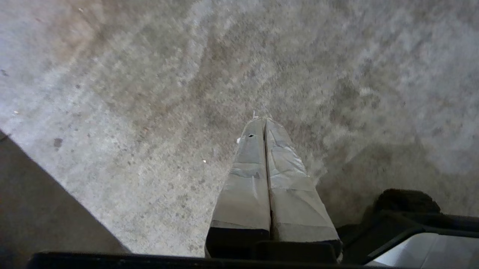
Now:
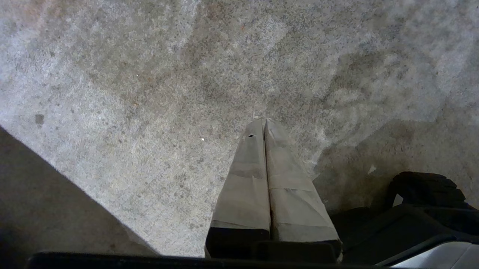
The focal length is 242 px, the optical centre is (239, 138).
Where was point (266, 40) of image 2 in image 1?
[260, 76]
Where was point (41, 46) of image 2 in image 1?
[69, 80]
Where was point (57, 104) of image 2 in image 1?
[76, 129]
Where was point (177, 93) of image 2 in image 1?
[183, 120]
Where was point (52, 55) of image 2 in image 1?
[77, 87]
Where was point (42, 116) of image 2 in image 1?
[60, 140]
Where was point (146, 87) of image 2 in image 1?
[156, 115]
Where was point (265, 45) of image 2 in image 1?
[259, 80]
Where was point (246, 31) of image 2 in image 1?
[243, 69]
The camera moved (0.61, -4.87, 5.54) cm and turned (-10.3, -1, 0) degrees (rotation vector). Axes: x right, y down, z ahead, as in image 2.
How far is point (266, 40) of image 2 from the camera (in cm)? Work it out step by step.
In image 1: (260, 76)
Lens distortion: small
Without the rotation = (260, 76) rotated by (10.3, 1, 0) degrees = (266, 27)
Disparity in y = 27 - 40 = -13 px
Pixels from centre = 27 - 138 = -111 px
Depth = (focal length · move down - pixels from centre · move ahead) / disparity = (242 · (-4.87) - (-111) · 5.54) / (-13) = (-1178.54 - (-614.94)) / (-13) = -563.6 / (-13) = 43.4 cm
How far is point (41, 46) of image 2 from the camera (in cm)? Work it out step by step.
In image 1: (69, 80)
Lens distortion: small
Without the rotation = (69, 80) rotated by (10.3, 1, 0) degrees = (65, 32)
Disparity in x = 65 - 41 = 24 px
Pixels from centre = 65 - 239 = -174 px
Depth = (focal length · move right - pixels from centre · move ahead) / disparity = (242 · 0.61 - (-174) · 5.54) / 24 = (147.62 - (-963.96)) / 24 = 1111.58 / 24 = 46.3 cm
